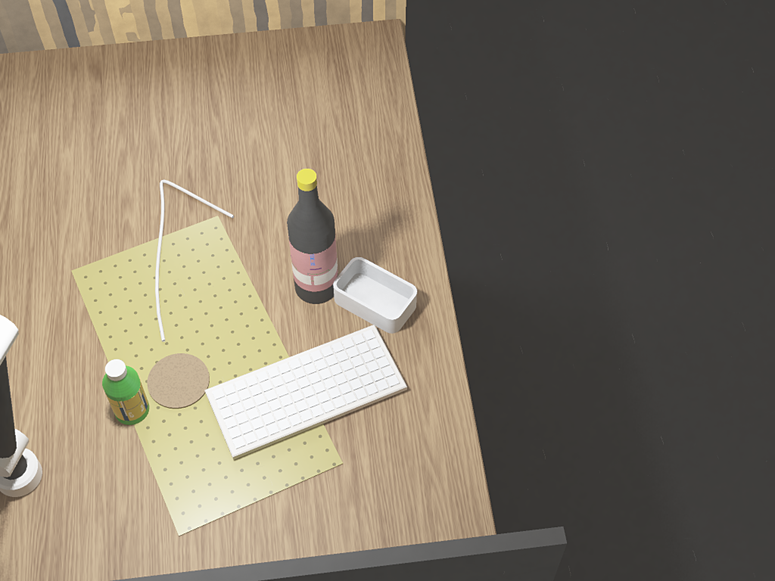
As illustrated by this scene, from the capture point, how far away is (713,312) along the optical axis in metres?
3.042

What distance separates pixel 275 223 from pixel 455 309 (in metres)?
1.077

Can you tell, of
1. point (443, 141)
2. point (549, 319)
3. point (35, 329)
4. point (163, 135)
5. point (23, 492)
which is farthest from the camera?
point (443, 141)

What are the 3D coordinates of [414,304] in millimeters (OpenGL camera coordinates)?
(45, -24, -1938)

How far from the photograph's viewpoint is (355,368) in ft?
6.154

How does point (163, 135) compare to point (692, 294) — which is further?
point (692, 294)

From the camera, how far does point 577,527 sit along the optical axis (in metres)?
2.714

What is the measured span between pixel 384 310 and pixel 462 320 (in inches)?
43.17

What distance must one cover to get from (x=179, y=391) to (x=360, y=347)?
0.994ft

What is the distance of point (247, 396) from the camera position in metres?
1.843

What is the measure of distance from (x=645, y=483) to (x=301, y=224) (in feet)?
4.489

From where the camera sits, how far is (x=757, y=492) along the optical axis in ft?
9.069

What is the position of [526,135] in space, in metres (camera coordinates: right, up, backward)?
(0.409, 0.458, -3.378)

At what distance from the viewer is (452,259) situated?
313.5 cm

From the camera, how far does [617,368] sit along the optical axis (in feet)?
9.679

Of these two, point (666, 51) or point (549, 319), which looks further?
point (666, 51)

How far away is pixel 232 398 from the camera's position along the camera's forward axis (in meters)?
1.842

